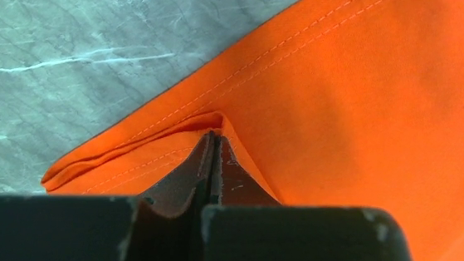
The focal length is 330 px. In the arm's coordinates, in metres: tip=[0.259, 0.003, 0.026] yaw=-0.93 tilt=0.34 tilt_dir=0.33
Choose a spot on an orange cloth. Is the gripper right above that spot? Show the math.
Orange cloth: pixel (357, 100)
Where the gripper would land: (215, 126)
Error right in the picture ≈ 0.070 m
Error up in the picture ≈ 0.010 m
Picture right, in the arm's axes = (cos(yaw), sin(yaw)) = (cos(-0.93), sin(-0.93)) = (0.598, -0.802)
Picture up, in the arm's axes = (-sin(yaw), cos(yaw)) = (0.802, 0.598)
Move = error right · picture right + error up · picture up = 0.070 · (0.598, -0.802) + 0.010 · (0.802, 0.598) = (0.050, -0.050) m
New position = tip + move = (0.259, 0.003) + (0.050, -0.050) = (0.309, -0.047) m
Distance to move = √(0.050² + (-0.050)²) = 0.071 m
Lined up (within 0.02 m)? 0.071 ≥ 0.02, so no
